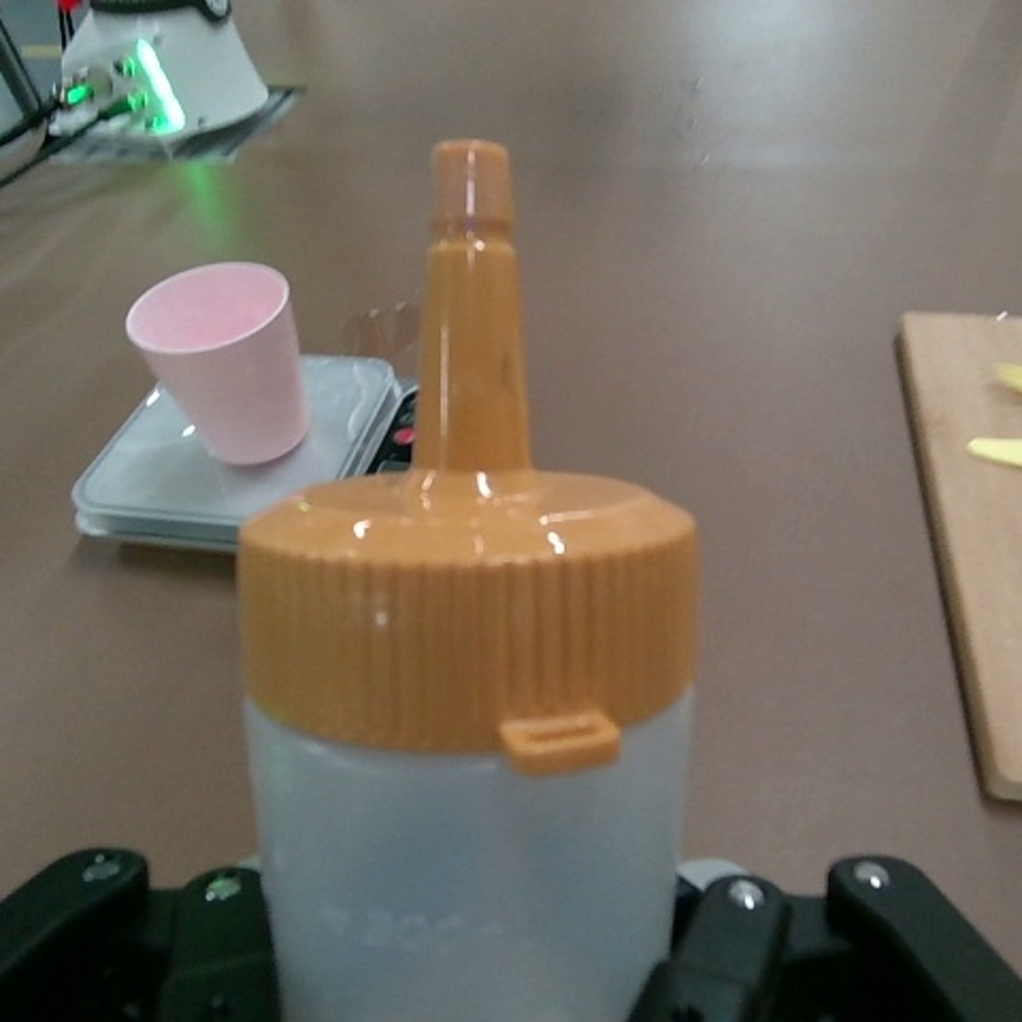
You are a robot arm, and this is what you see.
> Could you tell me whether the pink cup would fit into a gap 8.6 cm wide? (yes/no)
yes
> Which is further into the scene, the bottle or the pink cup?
the pink cup
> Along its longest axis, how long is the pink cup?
10.2 cm
